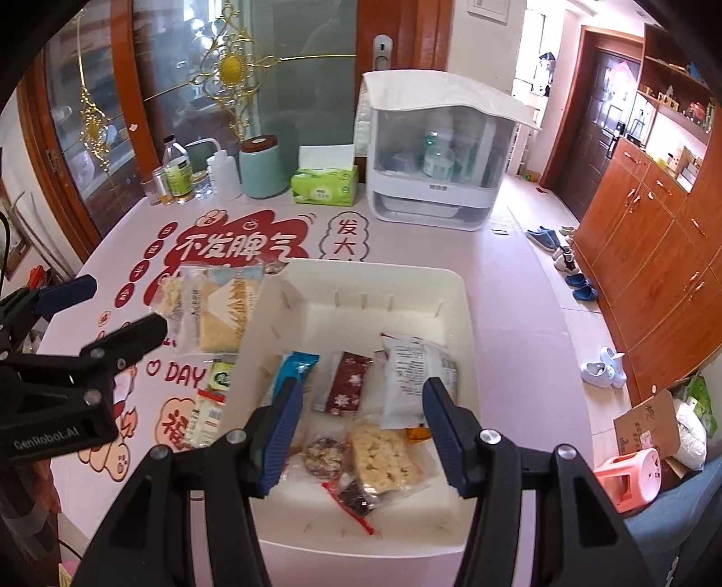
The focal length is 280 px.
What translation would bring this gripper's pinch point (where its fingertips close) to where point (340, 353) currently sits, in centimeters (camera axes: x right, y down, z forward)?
(-2.7, 1.7, 21.2)

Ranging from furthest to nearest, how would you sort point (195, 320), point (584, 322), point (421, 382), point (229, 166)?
point (584, 322) → point (229, 166) → point (195, 320) → point (421, 382)

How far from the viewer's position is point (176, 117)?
18.79 inches

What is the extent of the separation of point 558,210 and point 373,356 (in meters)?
2.772

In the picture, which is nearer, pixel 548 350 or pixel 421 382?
pixel 421 382

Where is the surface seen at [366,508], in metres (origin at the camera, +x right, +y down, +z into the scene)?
(0.005, 0.200, 0.227)

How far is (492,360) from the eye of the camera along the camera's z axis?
35.6 centimetres

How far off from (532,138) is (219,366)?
335.9cm

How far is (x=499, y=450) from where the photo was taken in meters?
0.069

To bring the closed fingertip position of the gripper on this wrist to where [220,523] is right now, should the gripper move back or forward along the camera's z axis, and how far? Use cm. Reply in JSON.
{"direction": "back", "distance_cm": 8.5}

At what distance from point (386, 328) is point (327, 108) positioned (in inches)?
20.48

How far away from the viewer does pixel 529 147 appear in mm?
2231

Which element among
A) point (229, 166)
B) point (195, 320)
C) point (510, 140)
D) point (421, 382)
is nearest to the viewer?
point (421, 382)

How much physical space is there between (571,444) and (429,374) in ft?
0.847

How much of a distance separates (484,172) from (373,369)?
1.272 feet

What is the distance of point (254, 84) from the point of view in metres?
0.442

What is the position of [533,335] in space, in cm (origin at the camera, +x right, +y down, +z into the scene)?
(27.5, 3.9, 38.1)

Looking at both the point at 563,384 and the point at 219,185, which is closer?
the point at 563,384

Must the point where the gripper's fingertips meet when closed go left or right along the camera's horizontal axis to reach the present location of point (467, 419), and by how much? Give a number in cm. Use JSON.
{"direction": "right", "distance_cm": 3.7}

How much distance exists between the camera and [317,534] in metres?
0.221

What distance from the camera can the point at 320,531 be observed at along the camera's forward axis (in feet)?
0.732

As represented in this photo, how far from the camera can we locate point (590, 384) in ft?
3.451

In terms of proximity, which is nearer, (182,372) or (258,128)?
(182,372)

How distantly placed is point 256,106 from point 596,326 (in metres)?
1.984

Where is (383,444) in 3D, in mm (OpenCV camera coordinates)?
(22, 135, 255)

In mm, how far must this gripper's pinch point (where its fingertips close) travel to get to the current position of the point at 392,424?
138

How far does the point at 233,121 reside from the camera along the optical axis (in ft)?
1.692
